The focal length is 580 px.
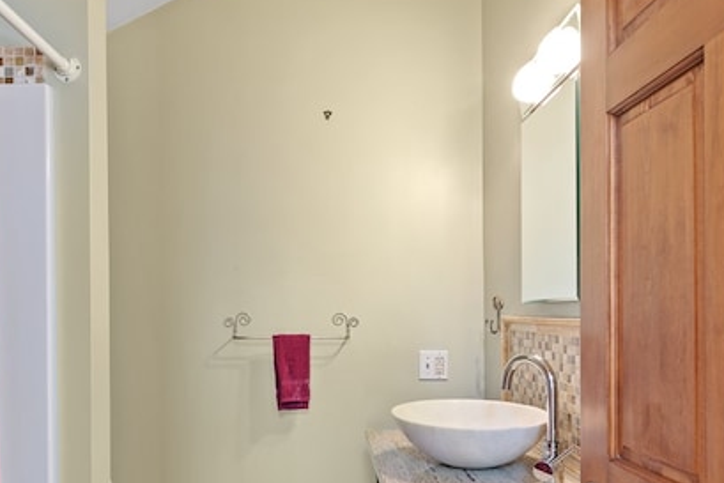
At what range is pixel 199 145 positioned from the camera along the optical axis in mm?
2405

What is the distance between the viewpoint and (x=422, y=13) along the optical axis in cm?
253

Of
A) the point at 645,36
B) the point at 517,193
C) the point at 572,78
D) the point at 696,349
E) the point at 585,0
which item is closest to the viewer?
the point at 696,349

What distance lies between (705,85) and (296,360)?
1.77 meters

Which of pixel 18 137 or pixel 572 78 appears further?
pixel 572 78

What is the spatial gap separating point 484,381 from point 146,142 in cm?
171

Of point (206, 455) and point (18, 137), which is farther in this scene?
point (206, 455)

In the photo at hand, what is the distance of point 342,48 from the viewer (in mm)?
2483

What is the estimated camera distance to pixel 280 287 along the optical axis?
2.37 meters

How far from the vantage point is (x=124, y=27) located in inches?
95.4

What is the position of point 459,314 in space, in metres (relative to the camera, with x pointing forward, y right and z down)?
(2.42, 0.40, 0.31)

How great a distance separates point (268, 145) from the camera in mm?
2421

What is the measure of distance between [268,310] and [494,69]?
1.32 meters

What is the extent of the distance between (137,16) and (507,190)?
5.42 ft

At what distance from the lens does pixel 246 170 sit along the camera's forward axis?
7.90 feet

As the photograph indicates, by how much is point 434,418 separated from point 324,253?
845 millimetres

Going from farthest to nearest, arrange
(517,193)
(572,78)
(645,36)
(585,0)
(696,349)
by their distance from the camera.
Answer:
(517,193)
(572,78)
(585,0)
(645,36)
(696,349)

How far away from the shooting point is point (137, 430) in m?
2.25

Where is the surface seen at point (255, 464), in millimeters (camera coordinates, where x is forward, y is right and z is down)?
(2276, -437, 915)

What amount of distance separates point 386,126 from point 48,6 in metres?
1.42

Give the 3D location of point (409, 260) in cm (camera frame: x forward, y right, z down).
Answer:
(242, 19, 9)

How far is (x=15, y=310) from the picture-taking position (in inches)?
46.3

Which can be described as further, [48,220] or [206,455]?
[206,455]
